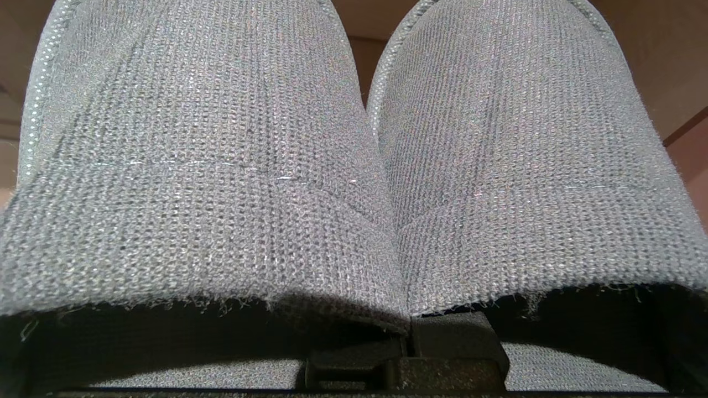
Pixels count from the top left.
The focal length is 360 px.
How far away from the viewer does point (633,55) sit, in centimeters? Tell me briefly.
Point (633,55) appears at a camera distance of 69.7 cm.
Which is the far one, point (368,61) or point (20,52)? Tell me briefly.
When point (368,61) and point (20,52) are compared by camera distance, the farther is point (368,61).
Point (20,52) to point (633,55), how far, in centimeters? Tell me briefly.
Straight-line distance, point (20,52) to point (633,55): 116.8 cm.
